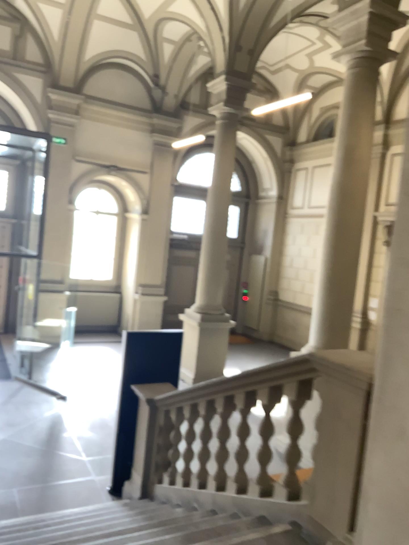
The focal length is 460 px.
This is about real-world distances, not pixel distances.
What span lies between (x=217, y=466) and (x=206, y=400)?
510mm

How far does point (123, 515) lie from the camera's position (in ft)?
11.7

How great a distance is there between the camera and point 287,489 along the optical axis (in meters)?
2.85

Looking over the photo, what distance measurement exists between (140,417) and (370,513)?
3.27 meters

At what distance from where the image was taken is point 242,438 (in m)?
3.39

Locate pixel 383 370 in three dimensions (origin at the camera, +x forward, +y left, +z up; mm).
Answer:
(1823, -712, -412)

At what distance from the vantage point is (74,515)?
12.2ft

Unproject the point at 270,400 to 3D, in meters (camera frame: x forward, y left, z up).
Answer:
(3.14, -0.46, -0.91)

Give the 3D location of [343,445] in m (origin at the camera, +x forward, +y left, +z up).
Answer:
(2.33, -0.71, -0.90)

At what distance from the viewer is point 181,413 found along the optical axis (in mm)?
4160

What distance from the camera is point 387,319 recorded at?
179cm

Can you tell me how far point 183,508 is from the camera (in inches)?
136

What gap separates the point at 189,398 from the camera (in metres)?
3.96

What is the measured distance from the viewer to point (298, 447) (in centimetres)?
277
